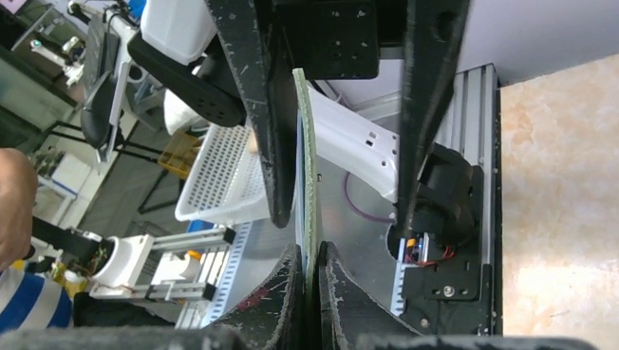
[INFO] the point at x=57, y=25 distance from lens: 122.0 inches
[INFO] distance from camera to the point at x=602, y=273: 16.5 inches
[INFO] depth at the point at x=132, y=175: 144.9 inches
[INFO] sensor-to-point at x=475, y=238 distance: 20.5 inches
[INFO] estimated depth of the point at x=291, y=299: 3.7 inches
[INFO] the point at x=464, y=333 depth (from camera): 18.3 inches
